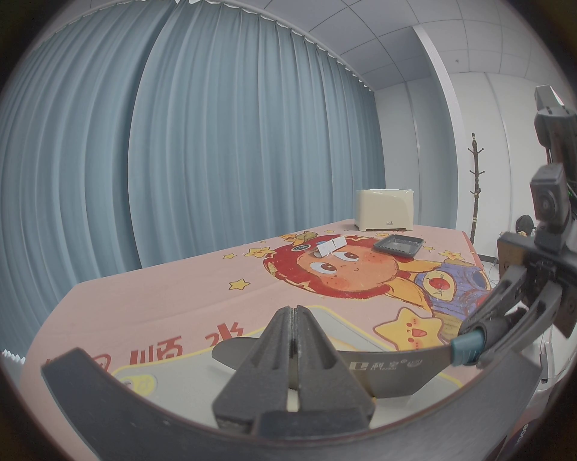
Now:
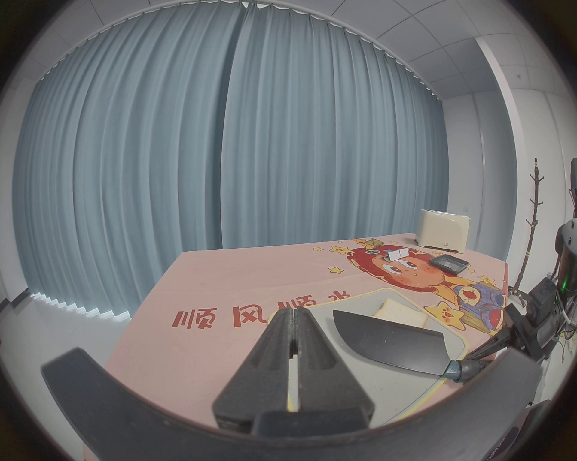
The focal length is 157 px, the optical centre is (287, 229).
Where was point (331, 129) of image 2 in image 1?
[255, 121]
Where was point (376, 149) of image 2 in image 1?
[306, 138]
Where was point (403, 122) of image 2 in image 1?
[334, 112]
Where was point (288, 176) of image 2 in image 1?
[208, 175]
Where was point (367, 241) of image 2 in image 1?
[298, 235]
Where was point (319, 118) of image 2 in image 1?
[241, 109]
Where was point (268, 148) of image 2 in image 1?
[184, 146]
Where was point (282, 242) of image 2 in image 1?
[211, 251]
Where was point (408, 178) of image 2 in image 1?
[343, 166]
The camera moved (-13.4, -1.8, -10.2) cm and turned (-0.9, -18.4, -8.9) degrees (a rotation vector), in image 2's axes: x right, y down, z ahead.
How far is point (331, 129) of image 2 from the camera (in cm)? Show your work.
Match in image 1: (255, 121)
Lens distortion: too large to triangulate
Estimated depth ~ 105.4 cm
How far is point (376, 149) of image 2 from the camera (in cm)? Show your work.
Match in image 1: (306, 138)
Lens distortion: too large to triangulate
Estimated depth ~ 120.0 cm
